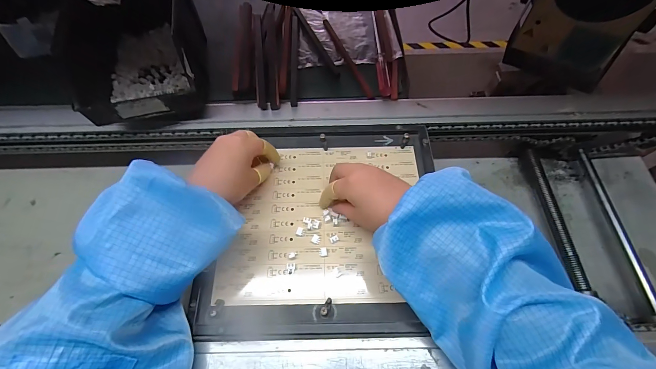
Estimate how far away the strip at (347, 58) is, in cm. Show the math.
Edge pixels: (323, 20), (371, 98)
True size ≈ 15.4 cm
Size in pixels = sqrt((371 - 323)^2 + (98 - 20)^2) = 92 px
Focal length ≈ 300 px
Distance = focal length * true size / size in pixels = 300 * 15.4 / 92 = 50.2 cm
